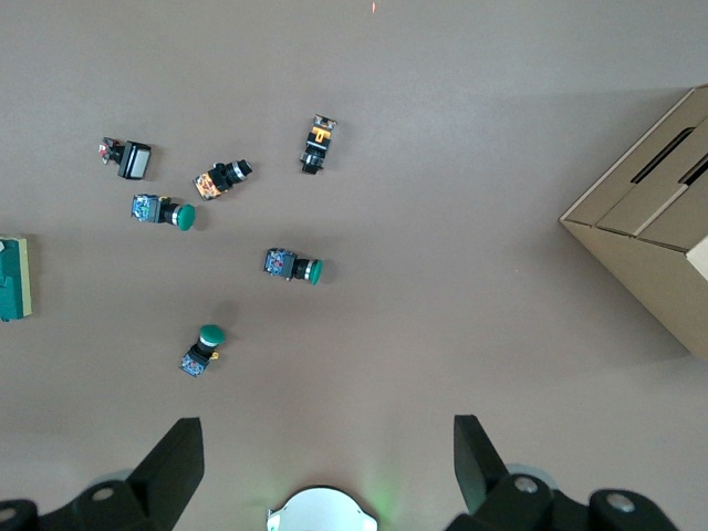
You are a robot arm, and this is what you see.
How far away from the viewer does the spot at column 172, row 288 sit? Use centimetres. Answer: 64.9 centimetres.
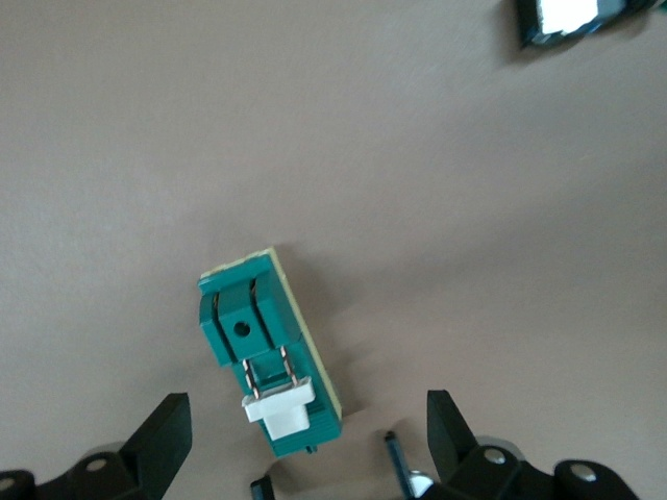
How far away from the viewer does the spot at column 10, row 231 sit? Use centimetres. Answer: 24.5 centimetres.
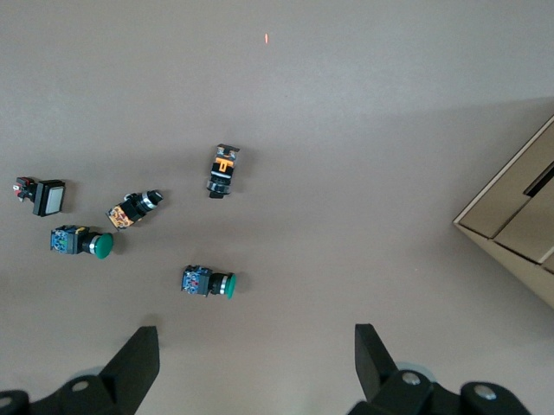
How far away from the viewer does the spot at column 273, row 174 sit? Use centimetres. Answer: 49.4 centimetres.
